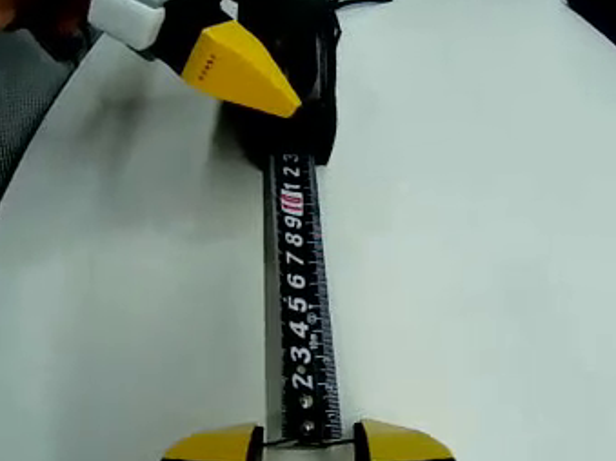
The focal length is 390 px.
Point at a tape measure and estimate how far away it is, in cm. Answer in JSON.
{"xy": [300, 338], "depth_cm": 13.5}
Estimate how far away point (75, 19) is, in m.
0.14
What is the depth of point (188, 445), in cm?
8.7
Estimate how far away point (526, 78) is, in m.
0.24
